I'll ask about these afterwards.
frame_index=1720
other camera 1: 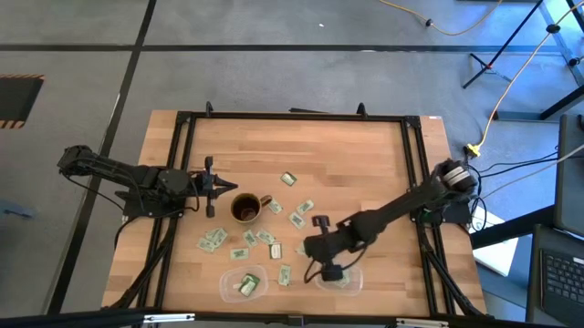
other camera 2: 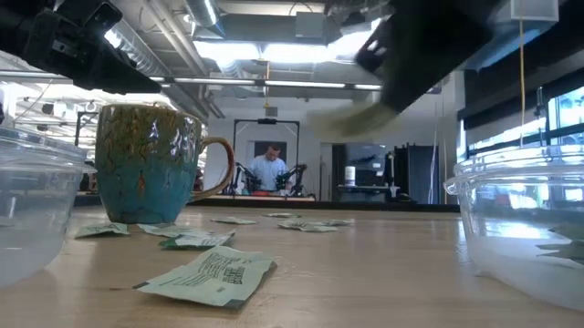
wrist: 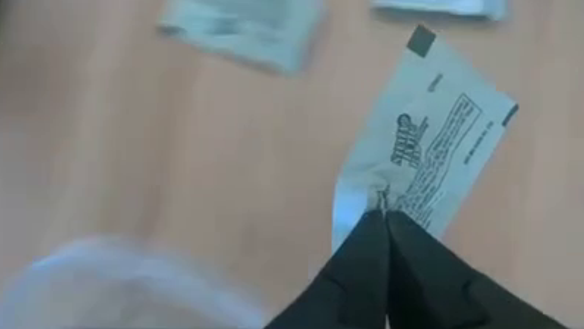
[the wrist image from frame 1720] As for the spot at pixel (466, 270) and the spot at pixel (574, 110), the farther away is the spot at pixel (574, 110).
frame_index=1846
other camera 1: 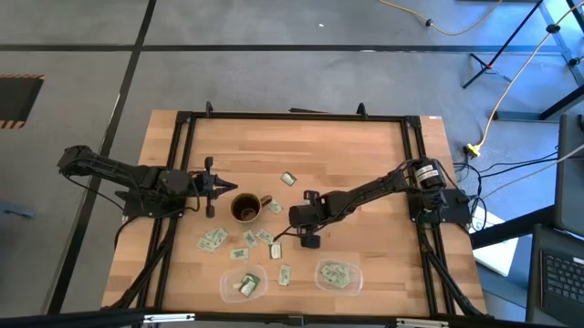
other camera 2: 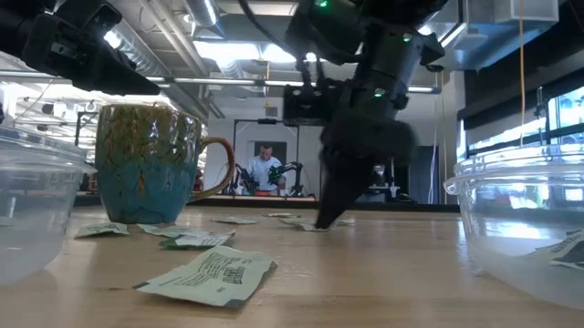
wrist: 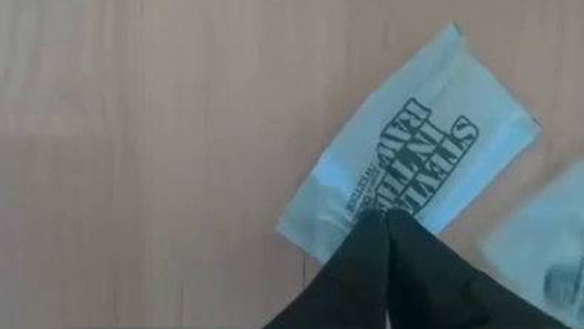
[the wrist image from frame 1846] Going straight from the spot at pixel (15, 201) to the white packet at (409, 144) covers 77 mm.
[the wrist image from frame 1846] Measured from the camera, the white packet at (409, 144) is 95 mm away.
